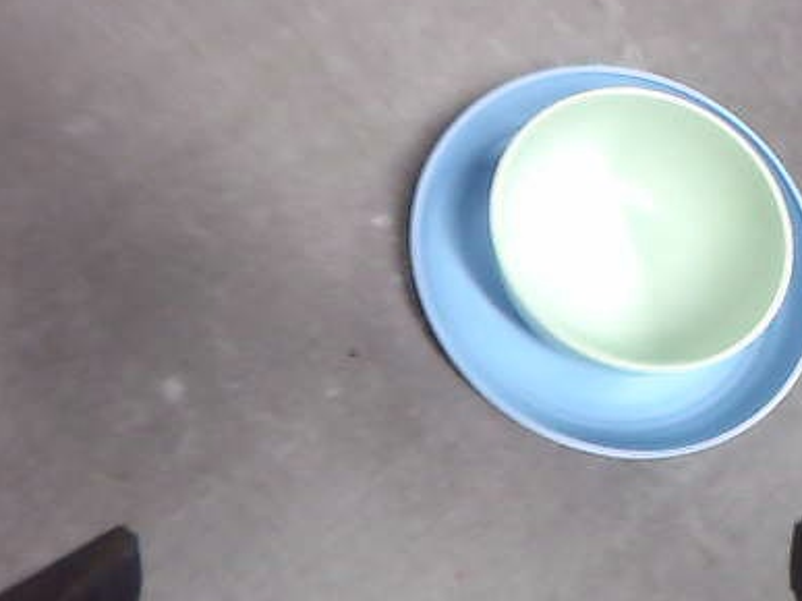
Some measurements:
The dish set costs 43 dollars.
**How far is the bowl located at 641,229 from my fingertips?**
It's 36.9 centimetres.

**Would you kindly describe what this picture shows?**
A pale green bowl sits inside a wider blue dish on a plain grey surface, with dark gripper tips at the lower edges.

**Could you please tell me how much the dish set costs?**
The dish set costs 43 dollars.

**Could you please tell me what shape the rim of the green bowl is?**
Round, like a circle

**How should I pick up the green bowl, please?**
Gently, gripping it by the rim

